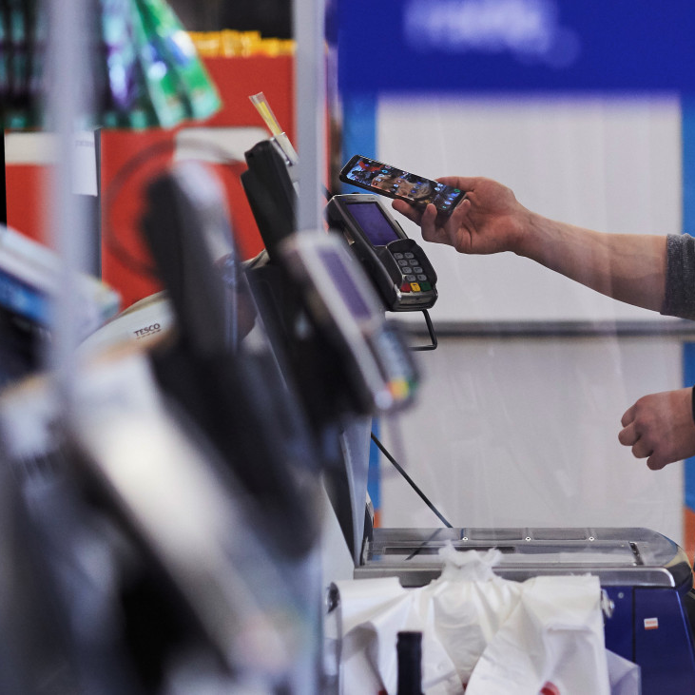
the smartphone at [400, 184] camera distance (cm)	158.7
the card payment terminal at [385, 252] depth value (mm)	1544
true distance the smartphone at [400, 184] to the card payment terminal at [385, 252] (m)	0.103
